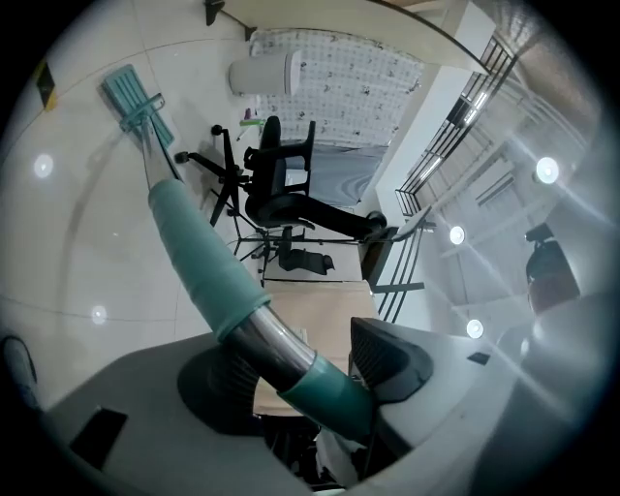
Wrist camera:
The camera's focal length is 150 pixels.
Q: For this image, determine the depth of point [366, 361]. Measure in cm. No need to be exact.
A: 8cm
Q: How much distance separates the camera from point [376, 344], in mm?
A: 76mm
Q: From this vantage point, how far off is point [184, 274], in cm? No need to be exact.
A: 7cm
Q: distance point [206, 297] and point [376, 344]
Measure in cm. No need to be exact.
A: 11cm
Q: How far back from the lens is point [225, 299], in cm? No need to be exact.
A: 8cm
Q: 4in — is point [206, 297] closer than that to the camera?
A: Yes
